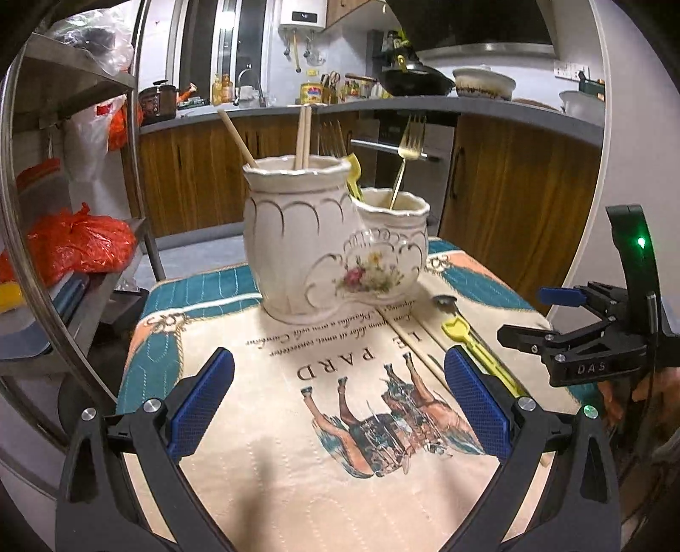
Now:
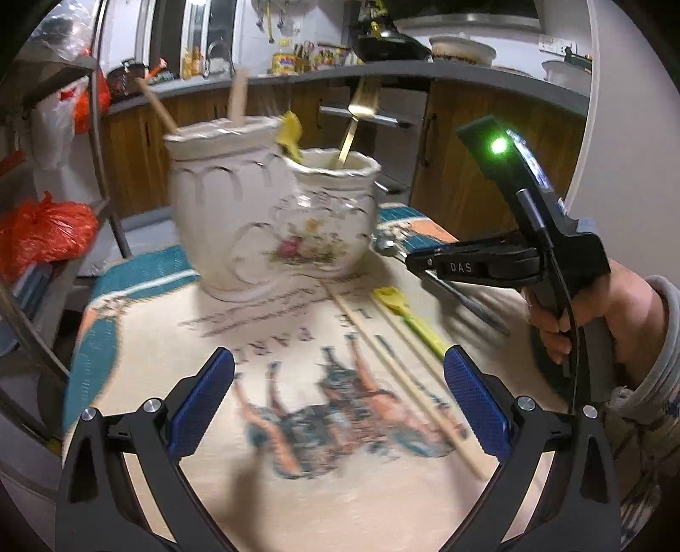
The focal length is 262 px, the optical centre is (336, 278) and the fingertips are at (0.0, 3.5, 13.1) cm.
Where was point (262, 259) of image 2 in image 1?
[332, 286]
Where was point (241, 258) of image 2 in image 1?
[314, 285]
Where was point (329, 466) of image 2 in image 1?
[395, 464]
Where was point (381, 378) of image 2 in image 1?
[434, 391]
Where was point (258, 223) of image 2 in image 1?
[333, 255]
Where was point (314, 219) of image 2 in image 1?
[377, 253]
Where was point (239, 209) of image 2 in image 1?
[318, 242]
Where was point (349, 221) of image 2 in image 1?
[406, 256]
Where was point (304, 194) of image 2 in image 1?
[368, 230]
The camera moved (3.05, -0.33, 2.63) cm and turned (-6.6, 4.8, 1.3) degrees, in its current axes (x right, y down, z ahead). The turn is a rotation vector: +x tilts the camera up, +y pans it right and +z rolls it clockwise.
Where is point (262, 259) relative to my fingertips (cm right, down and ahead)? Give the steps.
In image 1: (332, 286)
Lens distortion: small
Corrected for the turn = (332, 286) rotated by (6.6, -4.8, -1.3) degrees = (310, 256)
Disparity in x = 310 − 262 = 48 px
Pixels from centre = 310 − 336 = -26 px
Depth = (focal length × move right − pixels from centre × move ahead) / disparity = (262 × 3.05 − (-26) × 2.63) / 48 = (799.1 − (-68.38)) / 48 = 867.48 / 48 = 18.1 cm
Right of the camera ≈ -5.3 cm
Down from the camera ≈ -1.4 cm
Offset = (right, down, depth) − fingertips = (-5.3, -1.4, 18.1) − (0.0, 3.5, 13.1) = (-5.3, -4.9, 5.0) cm
Between the fingers? no
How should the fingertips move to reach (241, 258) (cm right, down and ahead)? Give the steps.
In image 1: (314, 285)
Lens distortion: too large to triangulate
Depth by eye ≈ 16.7 cm
Right of the camera ≈ -6.4 cm
Down from the camera ≈ -1.3 cm
Offset = (right, down, depth) − fingertips = (-6.4, -1.3, 16.7) − (0.0, 3.5, 13.1) = (-6.4, -4.8, 3.6) cm
Between the fingers? no
